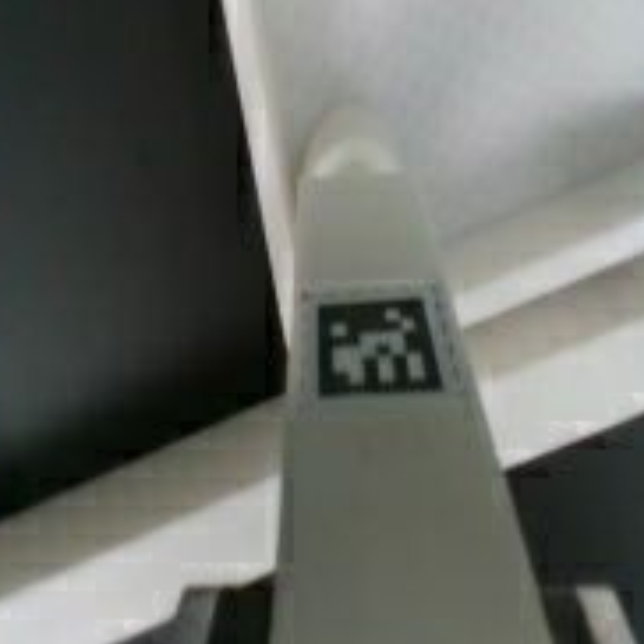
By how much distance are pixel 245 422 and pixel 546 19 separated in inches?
5.02

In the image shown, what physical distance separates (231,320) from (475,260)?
8.6 centimetres

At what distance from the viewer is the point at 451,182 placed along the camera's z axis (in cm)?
18.8

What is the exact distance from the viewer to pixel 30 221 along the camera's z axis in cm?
19.1

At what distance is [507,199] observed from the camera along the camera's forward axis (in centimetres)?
19.0

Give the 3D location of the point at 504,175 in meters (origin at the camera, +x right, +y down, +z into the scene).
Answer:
(0.062, -0.028, 0.188)

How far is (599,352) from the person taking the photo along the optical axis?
0.568 feet

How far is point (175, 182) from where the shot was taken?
188 millimetres

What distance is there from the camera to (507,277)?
17.6 cm

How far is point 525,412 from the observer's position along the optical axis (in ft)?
0.582

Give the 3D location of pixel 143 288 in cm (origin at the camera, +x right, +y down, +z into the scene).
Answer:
(-6.1, -0.6, 19.7)

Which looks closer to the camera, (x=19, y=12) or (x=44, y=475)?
(x=19, y=12)

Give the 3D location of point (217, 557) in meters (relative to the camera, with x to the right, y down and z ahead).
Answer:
(-0.034, 0.043, 0.186)

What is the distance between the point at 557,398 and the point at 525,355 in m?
0.014

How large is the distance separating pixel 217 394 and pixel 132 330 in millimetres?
32

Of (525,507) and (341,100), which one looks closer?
(341,100)

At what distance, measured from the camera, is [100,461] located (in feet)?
0.697

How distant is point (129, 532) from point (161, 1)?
3.78 inches

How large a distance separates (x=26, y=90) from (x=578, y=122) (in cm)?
17.8

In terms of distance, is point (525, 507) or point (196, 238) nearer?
point (196, 238)

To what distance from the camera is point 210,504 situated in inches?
7.22
